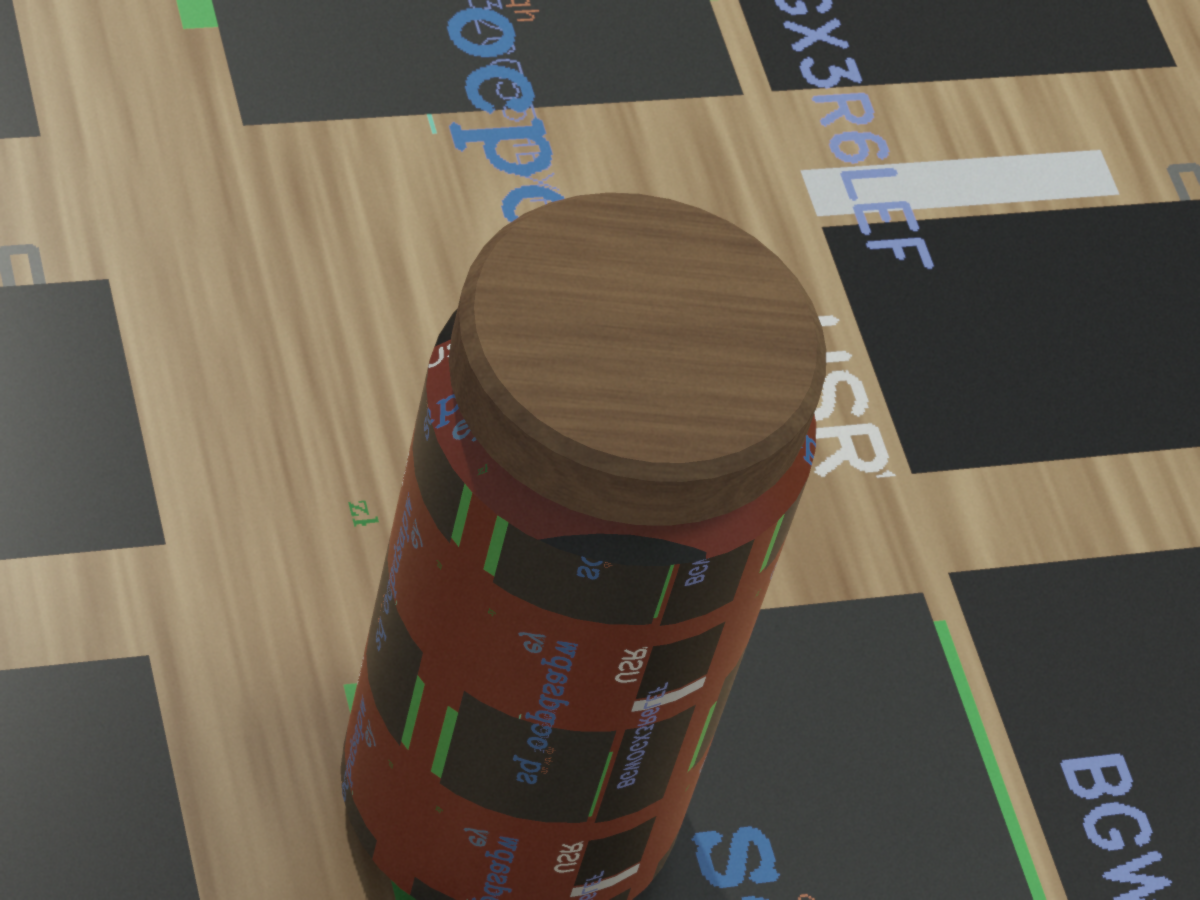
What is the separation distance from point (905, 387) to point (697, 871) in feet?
0.421

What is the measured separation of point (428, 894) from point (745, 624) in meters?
0.087

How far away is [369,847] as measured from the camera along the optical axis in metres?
0.642

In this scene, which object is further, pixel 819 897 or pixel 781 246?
pixel 781 246

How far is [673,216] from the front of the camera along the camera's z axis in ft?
1.879

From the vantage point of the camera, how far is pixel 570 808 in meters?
0.608

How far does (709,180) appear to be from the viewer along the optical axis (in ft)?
2.519

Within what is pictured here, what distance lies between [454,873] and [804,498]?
0.423 feet

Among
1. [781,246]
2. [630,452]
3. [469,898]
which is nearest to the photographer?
[630,452]

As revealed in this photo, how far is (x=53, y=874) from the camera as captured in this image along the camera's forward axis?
63.7 cm

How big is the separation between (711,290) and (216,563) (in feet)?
0.513

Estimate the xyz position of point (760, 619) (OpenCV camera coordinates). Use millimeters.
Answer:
(31, 33, 699)

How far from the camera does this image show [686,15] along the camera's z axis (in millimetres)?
797

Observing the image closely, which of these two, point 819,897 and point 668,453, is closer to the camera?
point 668,453

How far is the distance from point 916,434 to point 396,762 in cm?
16.2

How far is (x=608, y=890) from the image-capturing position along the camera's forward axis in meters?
0.636

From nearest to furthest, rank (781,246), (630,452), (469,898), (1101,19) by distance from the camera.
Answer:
(630,452) < (469,898) < (781,246) < (1101,19)

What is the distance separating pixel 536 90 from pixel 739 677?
0.152 m

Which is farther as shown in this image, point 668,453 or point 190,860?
point 190,860

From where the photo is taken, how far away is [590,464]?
0.541m

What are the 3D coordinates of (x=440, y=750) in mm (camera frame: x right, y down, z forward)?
(-27, 50, 606)

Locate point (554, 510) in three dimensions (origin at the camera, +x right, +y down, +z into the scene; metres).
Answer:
(-0.007, 0.009, 0.553)

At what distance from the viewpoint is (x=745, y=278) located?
1.862 feet
